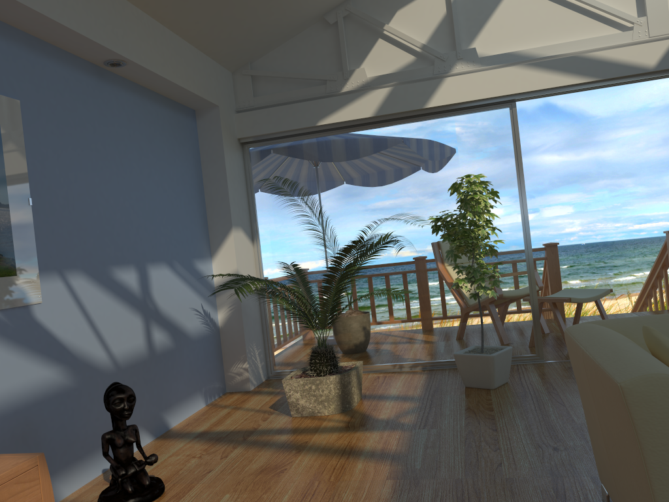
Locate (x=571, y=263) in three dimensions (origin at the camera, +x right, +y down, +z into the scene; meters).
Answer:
(4.29, 0.23, 10.46)

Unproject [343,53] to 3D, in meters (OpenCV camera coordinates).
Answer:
(0.07, -1.55, 4.57)

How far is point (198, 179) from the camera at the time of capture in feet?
14.5

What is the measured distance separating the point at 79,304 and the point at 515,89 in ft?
10.7

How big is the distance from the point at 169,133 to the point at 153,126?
0.22 metres

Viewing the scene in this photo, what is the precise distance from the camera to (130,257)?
3424 millimetres

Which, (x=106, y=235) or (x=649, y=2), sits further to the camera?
(x=649, y=2)

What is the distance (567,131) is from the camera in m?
10.4

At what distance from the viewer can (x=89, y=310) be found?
9.86 feet

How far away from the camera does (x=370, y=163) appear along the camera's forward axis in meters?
4.63

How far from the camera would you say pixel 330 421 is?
3.43m

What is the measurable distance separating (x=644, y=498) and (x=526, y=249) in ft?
10.2

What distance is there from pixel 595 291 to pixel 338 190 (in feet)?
7.69

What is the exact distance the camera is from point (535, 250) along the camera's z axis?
245 inches

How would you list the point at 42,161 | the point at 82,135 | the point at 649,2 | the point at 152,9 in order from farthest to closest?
the point at 649,2
the point at 152,9
the point at 82,135
the point at 42,161

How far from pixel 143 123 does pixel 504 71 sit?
2586mm

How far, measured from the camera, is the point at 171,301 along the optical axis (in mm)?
3828

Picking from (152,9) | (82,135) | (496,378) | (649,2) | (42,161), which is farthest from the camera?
(649,2)

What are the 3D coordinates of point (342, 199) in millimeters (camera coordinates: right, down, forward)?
(61, -415, 4684)

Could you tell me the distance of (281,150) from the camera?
4.79 metres

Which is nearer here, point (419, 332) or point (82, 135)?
point (82, 135)

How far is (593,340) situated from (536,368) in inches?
101
